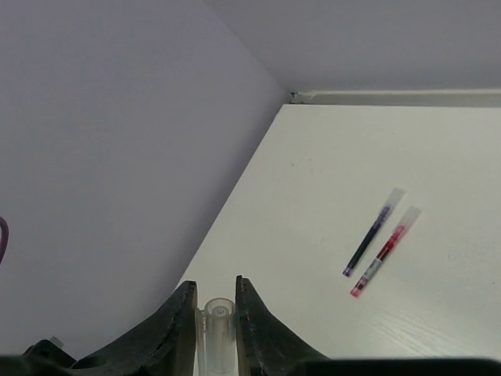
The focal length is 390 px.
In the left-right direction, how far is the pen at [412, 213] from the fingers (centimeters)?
right 24.2 cm

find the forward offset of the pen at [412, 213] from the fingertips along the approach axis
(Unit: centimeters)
26.1 cm

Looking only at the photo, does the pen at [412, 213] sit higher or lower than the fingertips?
higher

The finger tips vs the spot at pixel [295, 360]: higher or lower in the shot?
higher

